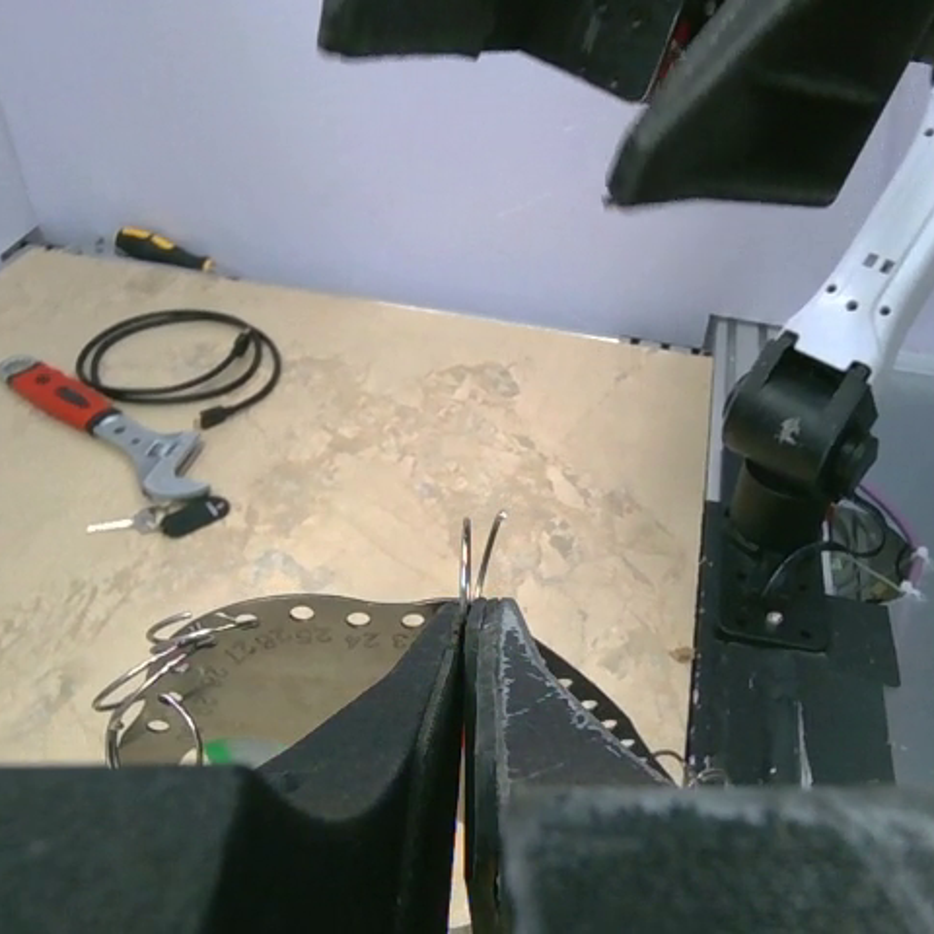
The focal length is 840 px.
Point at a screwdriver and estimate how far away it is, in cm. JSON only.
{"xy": [143, 244], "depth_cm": 87.6}
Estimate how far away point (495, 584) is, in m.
0.55
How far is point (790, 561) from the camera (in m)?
0.55
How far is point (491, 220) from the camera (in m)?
0.80
